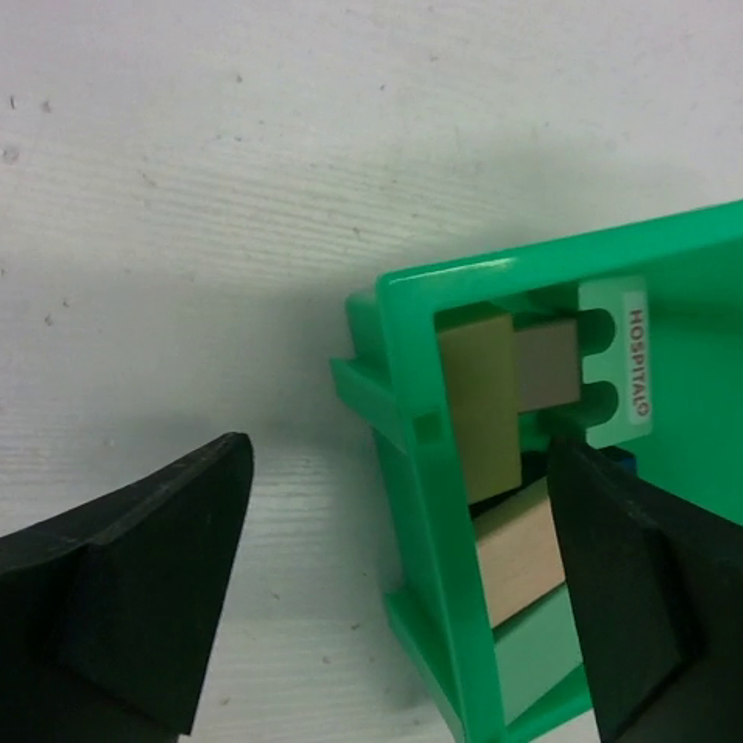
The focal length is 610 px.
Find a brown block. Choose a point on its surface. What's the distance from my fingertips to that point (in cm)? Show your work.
Where the fingertips would meet: pixel (392, 476), depth: about 14.8 cm
Brown block: pixel (548, 362), depth: about 20.4 cm
Ahead = object depth - fingertip depth = 20.4 - 14.8 = 5.6 cm
Right of the fingertips: about 5.0 cm
Down from the fingertips: about -2.9 cm
Distance = sqrt(ahead^2 + right^2 + down^2) = sqrt(5.6^2 + 5.0^2 + (-2.9)^2) = 8.0 cm
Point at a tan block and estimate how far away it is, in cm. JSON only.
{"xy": [520, 568], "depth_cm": 17.7}
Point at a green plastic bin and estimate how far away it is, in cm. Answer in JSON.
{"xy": [717, 263], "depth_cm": 18.6}
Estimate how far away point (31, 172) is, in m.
0.165
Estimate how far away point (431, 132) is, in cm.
20.5
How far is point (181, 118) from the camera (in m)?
0.176
